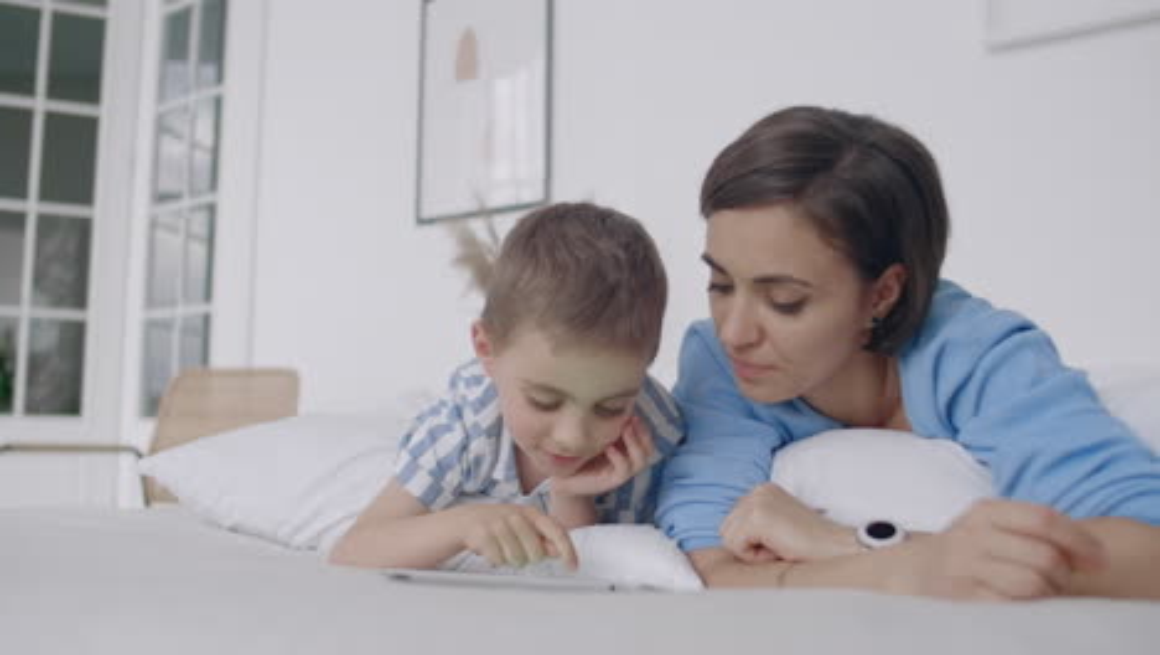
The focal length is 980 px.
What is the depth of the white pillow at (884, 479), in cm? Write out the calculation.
Edge pixels: (772, 470), (994, 488)
Actual size ~ 21.8 cm
Apparent size = sqrt((994 - 772)**2 + (488 - 470)**2) = 223 px
Distance = focal length * actual size / apparent size = 980 * 21.8 / 223 = 95.8 cm
